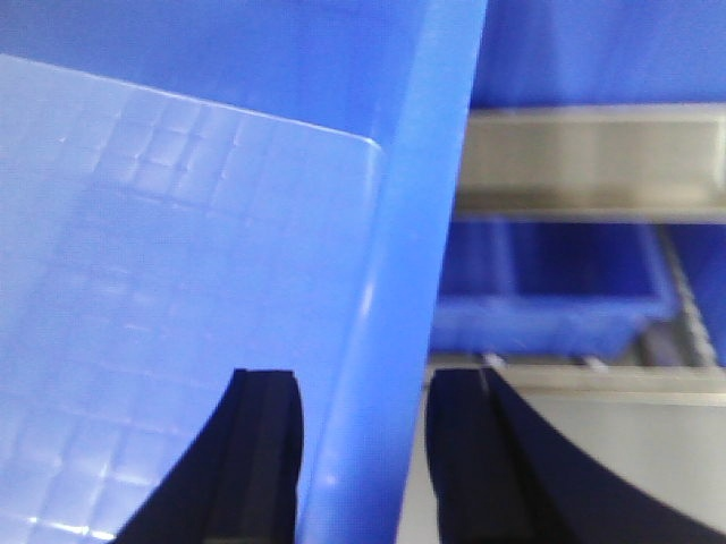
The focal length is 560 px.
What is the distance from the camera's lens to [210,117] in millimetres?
322

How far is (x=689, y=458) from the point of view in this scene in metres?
0.961

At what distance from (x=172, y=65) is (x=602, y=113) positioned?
299 millimetres

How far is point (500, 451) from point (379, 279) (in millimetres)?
94

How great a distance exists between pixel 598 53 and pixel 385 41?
17.8cm

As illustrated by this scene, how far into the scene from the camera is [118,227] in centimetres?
28.9

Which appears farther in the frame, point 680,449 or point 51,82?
point 680,449

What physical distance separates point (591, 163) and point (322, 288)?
10.16 inches

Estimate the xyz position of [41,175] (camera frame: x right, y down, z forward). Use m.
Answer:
(-0.171, -0.042, 0.301)

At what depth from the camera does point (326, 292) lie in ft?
0.935

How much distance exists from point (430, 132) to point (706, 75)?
0.281m

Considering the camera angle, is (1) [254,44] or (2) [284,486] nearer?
(2) [284,486]

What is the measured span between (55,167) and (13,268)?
0.061 meters

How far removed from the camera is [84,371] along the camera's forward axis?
254mm

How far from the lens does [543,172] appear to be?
0.436 m

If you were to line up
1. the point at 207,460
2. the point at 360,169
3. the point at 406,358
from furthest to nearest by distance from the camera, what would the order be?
1. the point at 360,169
2. the point at 406,358
3. the point at 207,460

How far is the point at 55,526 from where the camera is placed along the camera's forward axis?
0.718 feet

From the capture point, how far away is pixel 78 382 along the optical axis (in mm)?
252

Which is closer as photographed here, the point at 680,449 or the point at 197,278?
the point at 197,278

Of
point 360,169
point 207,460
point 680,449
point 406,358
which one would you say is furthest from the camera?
point 680,449

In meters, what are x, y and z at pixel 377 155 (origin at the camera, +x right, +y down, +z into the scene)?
(0.009, -0.057, 0.325)

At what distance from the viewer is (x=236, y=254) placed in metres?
0.282

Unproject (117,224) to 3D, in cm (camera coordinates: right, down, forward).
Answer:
(-12.6, -1.5, 29.0)
